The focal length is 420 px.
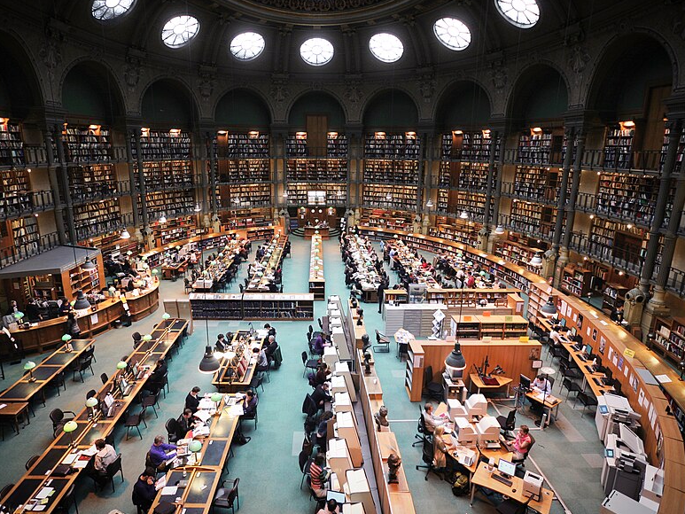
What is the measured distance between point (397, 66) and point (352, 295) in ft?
50.6

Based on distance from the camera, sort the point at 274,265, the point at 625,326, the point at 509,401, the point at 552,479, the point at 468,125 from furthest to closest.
the point at 468,125, the point at 274,265, the point at 625,326, the point at 509,401, the point at 552,479

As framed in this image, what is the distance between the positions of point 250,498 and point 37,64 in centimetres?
1660

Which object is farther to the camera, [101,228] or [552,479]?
[101,228]

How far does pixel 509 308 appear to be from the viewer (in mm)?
14348

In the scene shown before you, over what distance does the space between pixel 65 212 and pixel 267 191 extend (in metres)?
12.7

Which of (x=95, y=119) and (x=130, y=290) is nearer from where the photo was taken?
(x=130, y=290)

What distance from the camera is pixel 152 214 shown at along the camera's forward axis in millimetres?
22678

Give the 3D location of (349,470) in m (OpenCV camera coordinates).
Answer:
(0.10, 3.33, 6.69)

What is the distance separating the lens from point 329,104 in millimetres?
27551

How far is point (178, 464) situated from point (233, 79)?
2274cm

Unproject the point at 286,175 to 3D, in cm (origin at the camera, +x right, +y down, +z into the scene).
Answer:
(-371, -533, 2762)

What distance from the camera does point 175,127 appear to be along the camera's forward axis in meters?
24.0

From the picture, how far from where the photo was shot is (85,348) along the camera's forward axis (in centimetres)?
1109

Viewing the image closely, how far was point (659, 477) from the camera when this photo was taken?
22.8ft

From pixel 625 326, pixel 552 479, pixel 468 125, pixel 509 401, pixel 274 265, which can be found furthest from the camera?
pixel 468 125

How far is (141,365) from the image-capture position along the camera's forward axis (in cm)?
1051

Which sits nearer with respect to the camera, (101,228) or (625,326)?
(625,326)

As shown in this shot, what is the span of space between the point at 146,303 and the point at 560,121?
18.3 m

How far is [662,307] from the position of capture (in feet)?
42.3

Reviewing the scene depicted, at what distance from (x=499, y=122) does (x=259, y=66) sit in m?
14.1

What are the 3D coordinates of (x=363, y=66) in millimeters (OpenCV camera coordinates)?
(1239, -11483, 25359)

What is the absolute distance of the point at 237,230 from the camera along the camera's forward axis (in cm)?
2621
